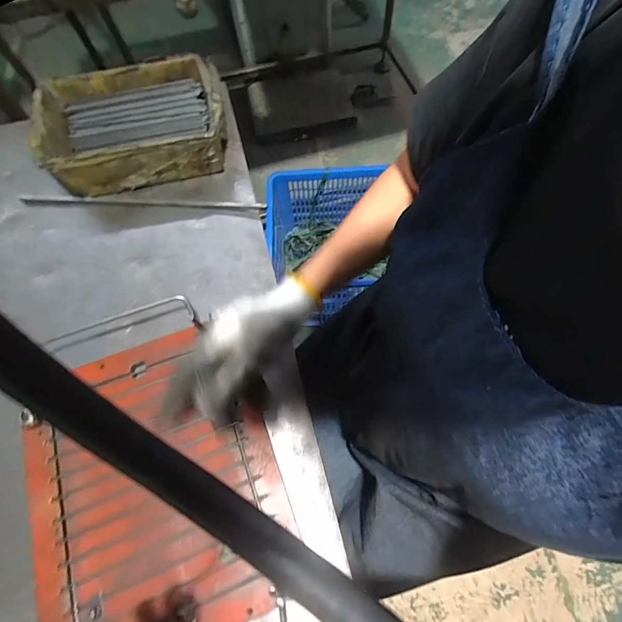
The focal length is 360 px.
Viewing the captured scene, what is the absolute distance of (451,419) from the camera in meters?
0.251

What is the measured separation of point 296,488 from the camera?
390 mm

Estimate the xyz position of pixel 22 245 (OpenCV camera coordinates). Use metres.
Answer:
(-0.402, -0.093, 0.516)

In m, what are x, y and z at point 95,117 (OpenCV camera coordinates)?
(-0.329, -0.297, 0.555)

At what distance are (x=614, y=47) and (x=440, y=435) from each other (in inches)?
9.81

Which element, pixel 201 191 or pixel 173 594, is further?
pixel 201 191

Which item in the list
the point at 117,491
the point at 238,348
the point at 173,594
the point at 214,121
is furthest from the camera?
the point at 214,121

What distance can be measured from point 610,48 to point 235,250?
429 mm

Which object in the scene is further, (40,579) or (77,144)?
(77,144)

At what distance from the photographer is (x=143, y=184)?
0.545m

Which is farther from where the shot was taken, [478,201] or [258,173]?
[258,173]

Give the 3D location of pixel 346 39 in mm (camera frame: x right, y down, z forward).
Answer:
(198, -1479, 1890)

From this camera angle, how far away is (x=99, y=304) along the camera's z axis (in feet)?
1.575

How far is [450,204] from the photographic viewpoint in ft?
0.754

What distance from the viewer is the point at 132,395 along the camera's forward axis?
0.420 meters

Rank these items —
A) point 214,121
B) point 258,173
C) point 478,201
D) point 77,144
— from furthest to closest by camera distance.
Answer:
point 258,173 > point 77,144 > point 214,121 > point 478,201

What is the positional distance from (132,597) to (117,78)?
0.685 m

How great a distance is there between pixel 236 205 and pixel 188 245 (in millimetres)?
90

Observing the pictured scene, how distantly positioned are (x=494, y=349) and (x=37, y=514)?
45.9cm

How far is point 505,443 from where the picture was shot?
0.213m

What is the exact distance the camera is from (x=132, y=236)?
51.8 cm

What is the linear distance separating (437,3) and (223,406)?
2.144m

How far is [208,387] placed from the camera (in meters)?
0.306
